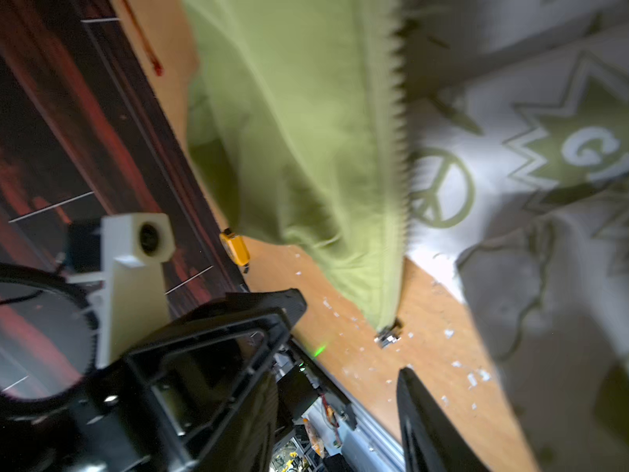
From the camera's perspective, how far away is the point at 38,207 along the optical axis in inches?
18.49

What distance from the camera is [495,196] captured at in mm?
85

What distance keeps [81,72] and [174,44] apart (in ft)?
1.018

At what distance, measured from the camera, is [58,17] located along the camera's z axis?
1.442 feet

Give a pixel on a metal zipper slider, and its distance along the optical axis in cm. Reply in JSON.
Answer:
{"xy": [387, 337], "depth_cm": 18.8}

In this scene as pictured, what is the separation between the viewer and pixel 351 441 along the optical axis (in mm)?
475

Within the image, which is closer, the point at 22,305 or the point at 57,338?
the point at 22,305

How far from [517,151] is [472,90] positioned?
2.2cm

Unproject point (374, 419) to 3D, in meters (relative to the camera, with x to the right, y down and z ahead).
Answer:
(0.076, 0.217, 0.329)

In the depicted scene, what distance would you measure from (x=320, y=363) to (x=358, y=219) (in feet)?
1.169

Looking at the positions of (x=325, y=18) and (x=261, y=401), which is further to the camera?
(x=261, y=401)

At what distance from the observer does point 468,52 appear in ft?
0.249

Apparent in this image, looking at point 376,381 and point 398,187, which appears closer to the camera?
point 398,187

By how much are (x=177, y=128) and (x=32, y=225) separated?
0.285 metres

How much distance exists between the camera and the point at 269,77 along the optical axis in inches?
3.84

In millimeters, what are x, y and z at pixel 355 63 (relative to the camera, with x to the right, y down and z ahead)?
(11, -44, 70)

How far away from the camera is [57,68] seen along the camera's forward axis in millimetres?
449

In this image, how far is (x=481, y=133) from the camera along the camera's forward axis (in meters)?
0.080
